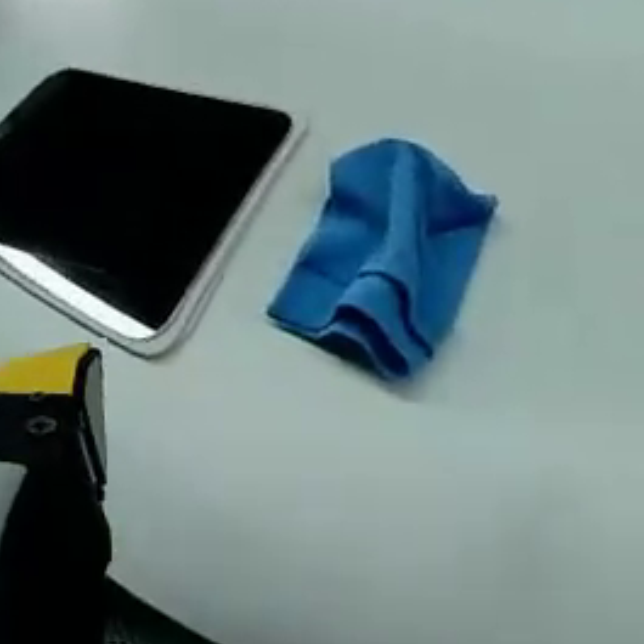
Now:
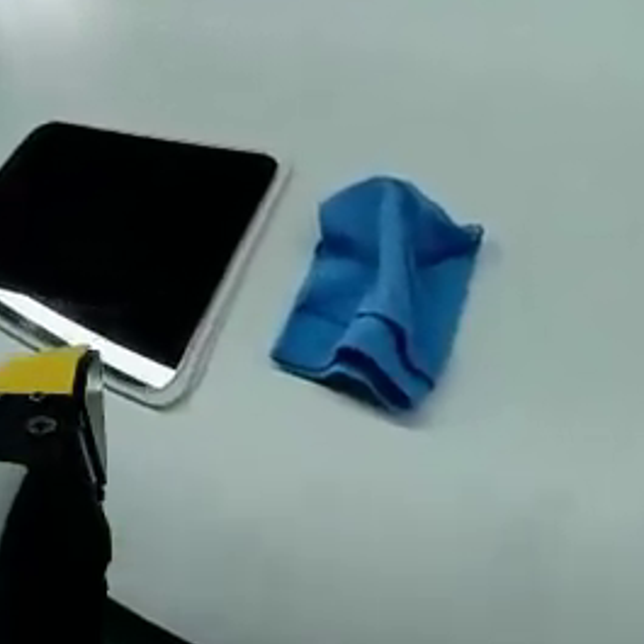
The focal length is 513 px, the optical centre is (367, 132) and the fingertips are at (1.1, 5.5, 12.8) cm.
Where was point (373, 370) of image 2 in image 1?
[372, 331]
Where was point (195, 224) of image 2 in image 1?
[203, 176]
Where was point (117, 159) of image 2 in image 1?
[130, 107]
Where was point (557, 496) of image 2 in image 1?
[554, 485]
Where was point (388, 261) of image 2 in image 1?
[397, 224]
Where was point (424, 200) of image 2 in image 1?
[439, 166]
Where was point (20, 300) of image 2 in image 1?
[18, 255]
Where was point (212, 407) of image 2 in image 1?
[204, 361]
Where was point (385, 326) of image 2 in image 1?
[389, 286]
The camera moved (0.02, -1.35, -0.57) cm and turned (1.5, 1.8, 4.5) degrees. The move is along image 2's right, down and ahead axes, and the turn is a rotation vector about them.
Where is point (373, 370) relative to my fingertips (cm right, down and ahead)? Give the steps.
Match in image 1: (372, 331)
Lens distortion: too large to triangulate
Depth ≈ 18.1 cm
Right of the camera ≈ 0.2 cm
Down from the camera ≈ 9.1 cm
From the fingertips = (right, down, depth) - fingertips = (0.2, 9.1, 18.1) - (1.1, 5.5, 12.8) = (-0.9, 3.6, 5.3) cm
Between the fingers? no
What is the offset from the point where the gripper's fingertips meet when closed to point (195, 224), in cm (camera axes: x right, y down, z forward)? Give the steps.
Match in image 1: (203, 176)
Lens distortion: too large to triangulate
Depth ≈ 26.8 cm
Right of the camera ≈ -9.5 cm
Down from the camera ≈ 5.1 cm
From the fingertips = (right, down, depth) - fingertips = (-9.5, 5.1, 26.8) - (1.1, 5.5, 12.8) = (-10.6, -0.4, 14.0) cm
Between the fingers? no
